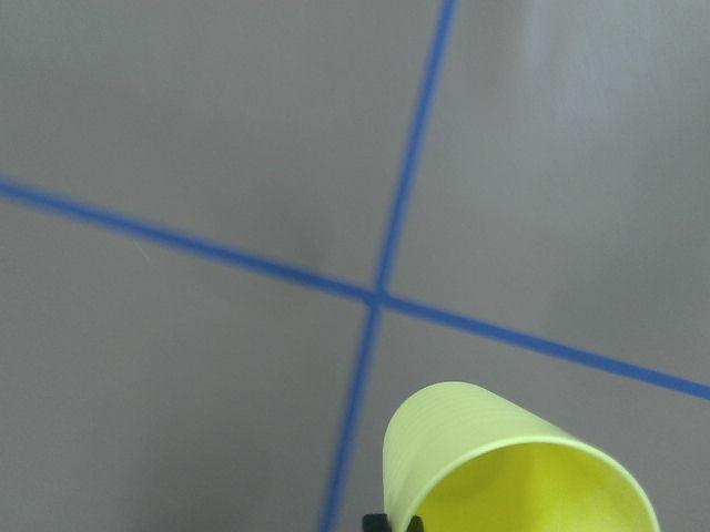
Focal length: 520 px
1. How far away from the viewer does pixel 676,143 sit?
40 cm
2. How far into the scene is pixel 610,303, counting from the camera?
38 cm
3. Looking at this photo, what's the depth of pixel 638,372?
38 cm
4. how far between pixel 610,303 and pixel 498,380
10 cm
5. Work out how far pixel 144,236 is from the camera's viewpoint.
34 cm
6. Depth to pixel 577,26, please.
39 cm
